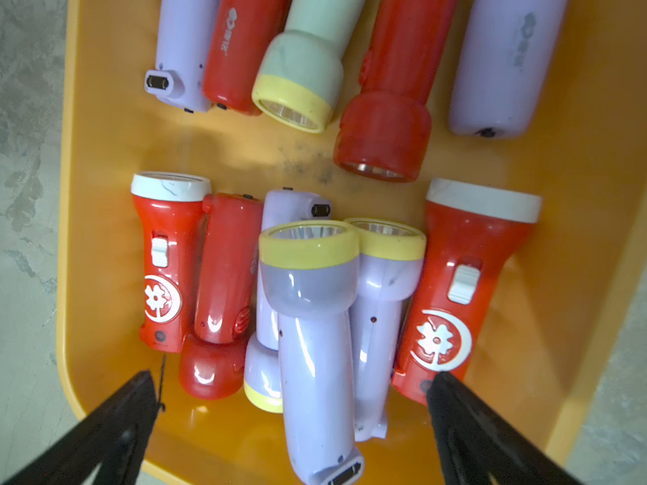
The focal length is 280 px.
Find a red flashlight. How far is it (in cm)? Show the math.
Pixel: (380, 145)
Edges: (361, 69), (432, 83)
Apparent span = √((432 - 361)² + (83 - 69)²) = 72 px
True span ≈ 3.6 cm
Depth = focal length · true span / apparent span = 280 · 3.6 / 72 = 14.0 cm
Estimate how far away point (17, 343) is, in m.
0.29
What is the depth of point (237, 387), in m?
0.19
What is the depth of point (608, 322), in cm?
9.7
